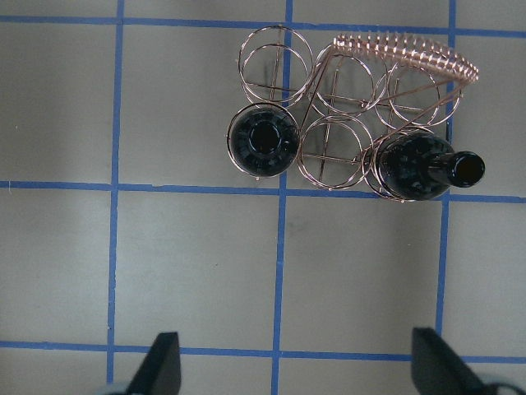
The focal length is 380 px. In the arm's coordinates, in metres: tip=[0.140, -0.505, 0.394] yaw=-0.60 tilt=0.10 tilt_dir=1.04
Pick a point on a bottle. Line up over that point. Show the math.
Bottle: pixel (419, 164)
Where the gripper would land: (276, 239)
Offset right in the picture ≈ 0.138 m
Offset up in the picture ≈ 0.090 m
Picture right, in the arm's axes = (cos(yaw), sin(yaw)) = (cos(-0.60), sin(-0.60)) = (0.825, -0.565)
Picture up, in the arm's axes = (-sin(yaw), cos(yaw)) = (0.565, 0.825)
Move = offset right * picture right + offset up * picture up = 0.138 * (0.825, -0.565) + 0.090 * (0.565, 0.825) = (0.165, -0.004) m
Goal = tip + move = (0.140, -0.505) + (0.165, -0.004) = (0.305, -0.509) m
Distance to move = sqrt(0.165^2 + (-0.004)^2) = 0.165 m
Lined up before the move (within 0.02 m)? 0.165 >= 0.02, so no
